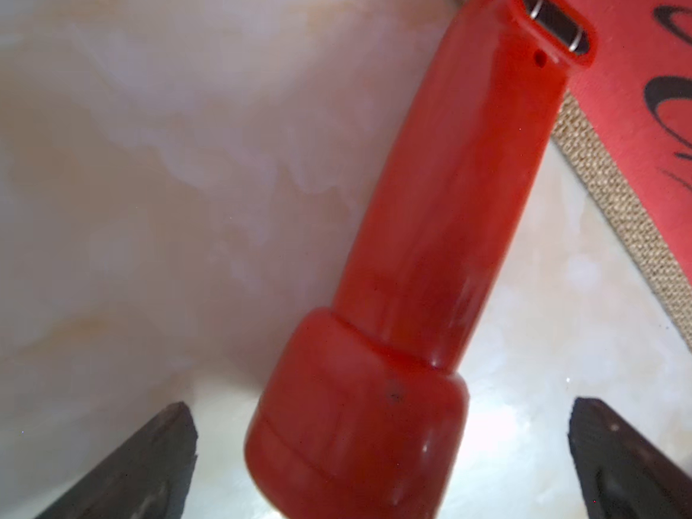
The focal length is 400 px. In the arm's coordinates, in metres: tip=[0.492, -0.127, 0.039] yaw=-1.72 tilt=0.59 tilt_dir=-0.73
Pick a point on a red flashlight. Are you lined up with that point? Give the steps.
Red flashlight: pixel (356, 426)
Where the gripper would land: (380, 427)
Gap right in the image: about -0.011 m
Gap up in the image: about 0.010 m
Image right, in the arm's axes = (cos(yaw), sin(yaw)) = (cos(-1.72), sin(-1.72)) = (-0.149, -0.989)
Image up, in the arm's axes = (-sin(yaw), cos(yaw)) = (0.989, -0.149)
Move = gap right * image right + gap up * image up = -0.011 * (-0.149, -0.989) + 0.010 * (0.989, -0.149) = (0.012, 0.009) m
Goal = tip + move = (0.492, -0.127) + (0.012, 0.009) = (0.504, -0.118) m
Distance to move = sqrt(0.012^2 + 0.009^2) = 0.015 m
Lined up (within 0.02 m)? 0.015 < 0.02, so yes
